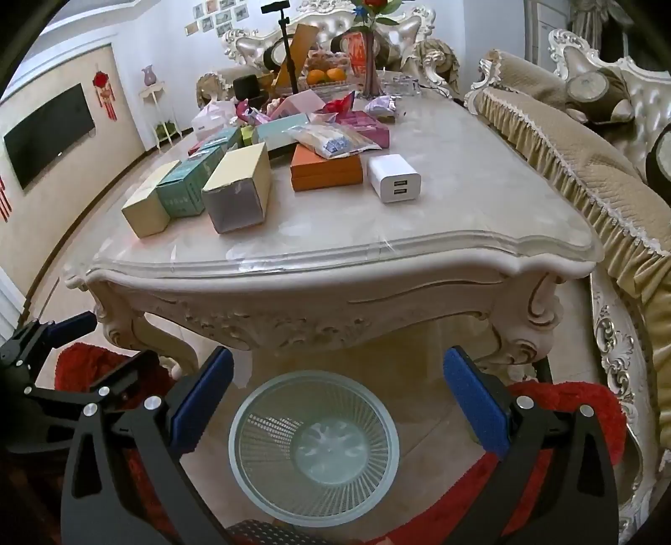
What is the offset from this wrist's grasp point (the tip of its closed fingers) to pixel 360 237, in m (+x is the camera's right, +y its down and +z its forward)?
(0.014, -0.064, 0.059)

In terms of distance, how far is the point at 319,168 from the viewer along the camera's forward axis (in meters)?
0.226

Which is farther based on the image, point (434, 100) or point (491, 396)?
point (434, 100)

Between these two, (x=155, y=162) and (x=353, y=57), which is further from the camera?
(x=353, y=57)

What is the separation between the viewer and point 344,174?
0.758ft

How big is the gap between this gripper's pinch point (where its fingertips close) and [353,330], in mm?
178

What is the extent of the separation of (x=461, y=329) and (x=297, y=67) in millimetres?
1011

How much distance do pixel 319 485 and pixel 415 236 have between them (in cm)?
53.3

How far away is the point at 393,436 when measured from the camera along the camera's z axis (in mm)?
299

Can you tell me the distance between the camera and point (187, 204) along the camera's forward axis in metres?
0.229

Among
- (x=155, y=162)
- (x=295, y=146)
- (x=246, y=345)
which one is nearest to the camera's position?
(x=295, y=146)

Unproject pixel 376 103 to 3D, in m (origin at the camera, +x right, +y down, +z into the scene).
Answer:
(0.062, -0.295, 0.368)

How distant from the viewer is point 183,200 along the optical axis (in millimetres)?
224

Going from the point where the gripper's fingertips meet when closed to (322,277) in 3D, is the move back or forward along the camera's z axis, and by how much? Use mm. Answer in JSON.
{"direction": "forward", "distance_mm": 53}

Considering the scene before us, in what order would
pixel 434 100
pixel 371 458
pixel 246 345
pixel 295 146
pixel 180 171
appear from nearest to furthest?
pixel 180 171 → pixel 295 146 → pixel 246 345 → pixel 371 458 → pixel 434 100

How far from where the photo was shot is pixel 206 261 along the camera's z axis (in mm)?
191

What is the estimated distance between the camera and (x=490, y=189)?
0.220 metres

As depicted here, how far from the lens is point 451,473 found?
15.71 inches

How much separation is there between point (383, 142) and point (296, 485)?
57.8 centimetres

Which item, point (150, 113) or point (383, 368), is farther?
point (150, 113)

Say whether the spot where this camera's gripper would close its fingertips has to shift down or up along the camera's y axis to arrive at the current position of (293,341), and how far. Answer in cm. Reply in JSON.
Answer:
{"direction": "down", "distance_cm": 4.8}

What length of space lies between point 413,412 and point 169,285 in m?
0.543

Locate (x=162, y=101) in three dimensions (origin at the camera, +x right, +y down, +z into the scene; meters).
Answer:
(-2.343, -2.293, 2.178)

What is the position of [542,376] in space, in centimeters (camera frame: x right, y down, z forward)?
(53.1, 26.7, 48.2)

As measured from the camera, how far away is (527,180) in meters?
0.233

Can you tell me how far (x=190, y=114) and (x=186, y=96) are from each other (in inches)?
11.03

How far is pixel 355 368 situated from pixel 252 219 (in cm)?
49.4
